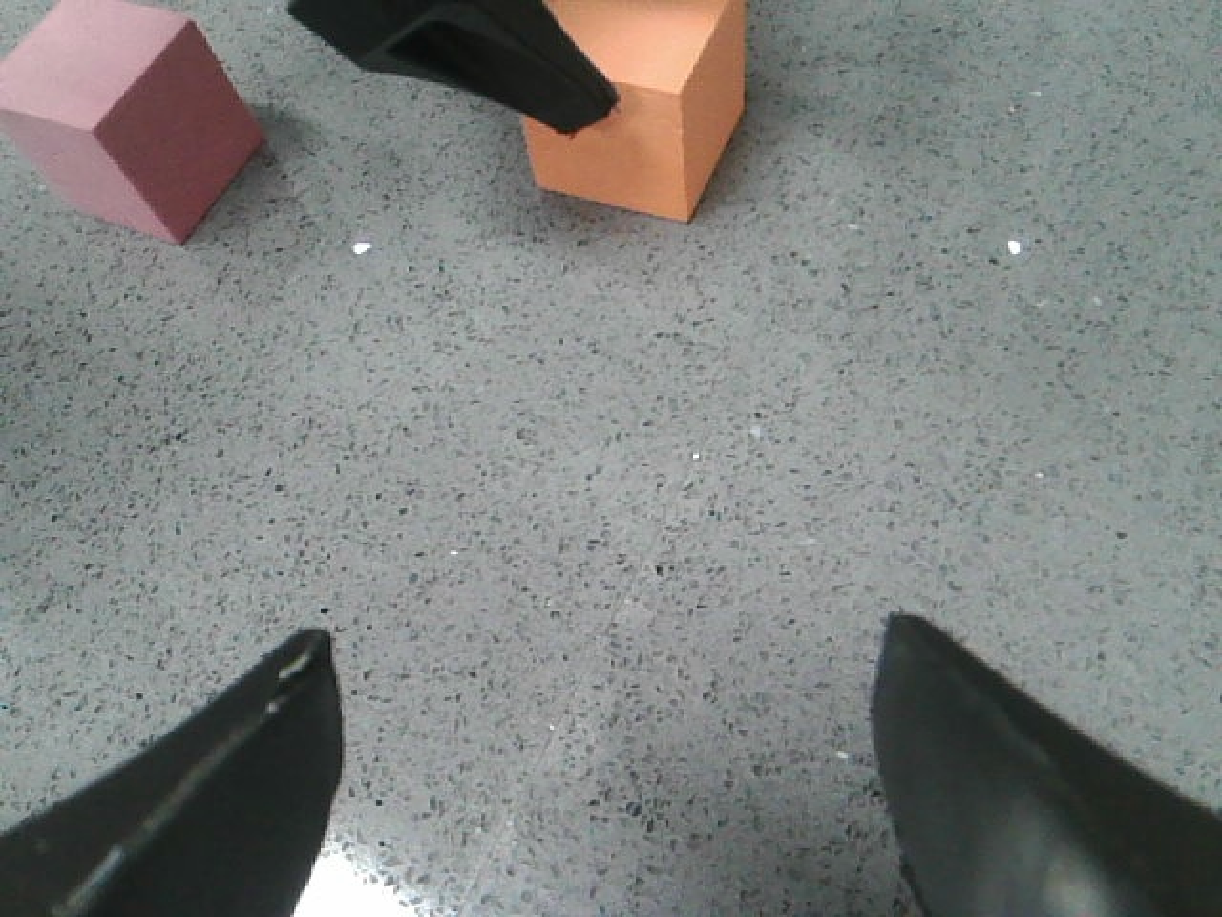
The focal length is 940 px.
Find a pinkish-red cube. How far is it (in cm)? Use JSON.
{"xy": [121, 104], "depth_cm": 32.4}
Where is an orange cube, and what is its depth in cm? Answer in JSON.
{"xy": [673, 56], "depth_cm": 30.0}
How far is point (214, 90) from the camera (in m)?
0.357
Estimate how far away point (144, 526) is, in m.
0.311
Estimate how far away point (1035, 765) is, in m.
0.081
